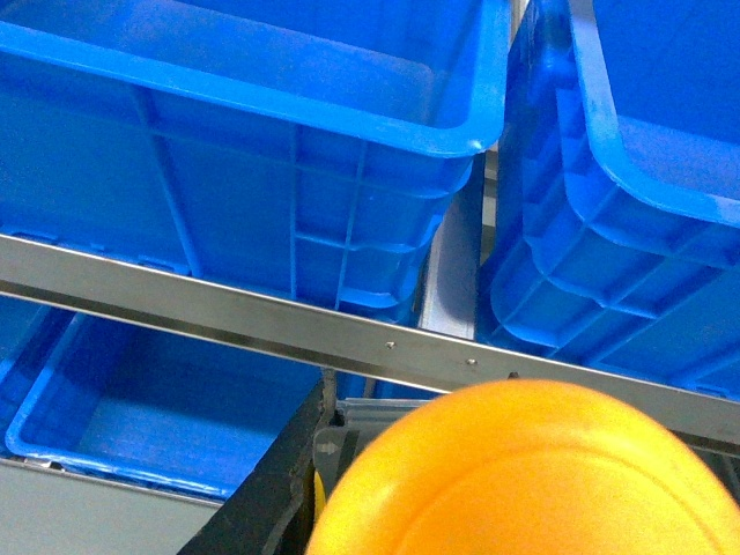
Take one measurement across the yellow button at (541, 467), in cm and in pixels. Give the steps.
Physical size: about 4.8 cm
Opposite edges: (349, 467), (707, 467)
Apparent size = 707 - 349 = 358 px
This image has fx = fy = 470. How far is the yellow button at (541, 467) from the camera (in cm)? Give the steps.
Distance from the camera = focal length * physical size / apparent size = 470 * 4.8 / 358 = 6.3 cm
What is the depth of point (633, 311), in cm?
24.1
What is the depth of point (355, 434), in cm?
7.9
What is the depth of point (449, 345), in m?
0.295
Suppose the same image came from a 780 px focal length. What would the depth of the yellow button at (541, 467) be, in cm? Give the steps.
Distance from the camera = focal length * physical size / apparent size = 780 * 4.8 / 358 = 10.5 cm
